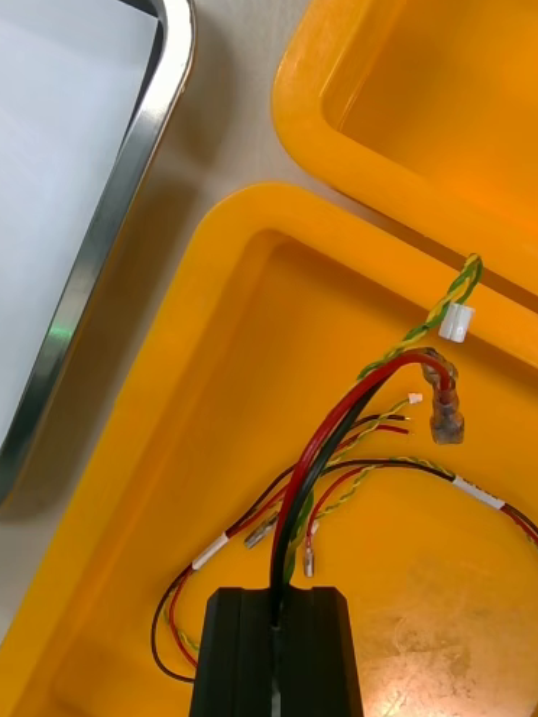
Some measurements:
How much distance lies between the surface at (229, 561) and the surface at (266, 171), point to point? Report lengths in m. -> 0.180 metres or so.
How much is the distance from the surface at (281, 190) to the surface at (194, 529)? Report lengths in m. -> It's about 0.171 metres.
Tell me how far into the scene the surface at (229, 561) sits, measured from the camera. Report lengths in m. -> Approximately 0.275 metres.
From the camera's point of view, is the surface at (194, 529) more than 0.6 metres away? -> No.
How far off is the surface at (259, 454) from the surface at (483, 389)? Report lengths in m. -> Around 0.103 metres.
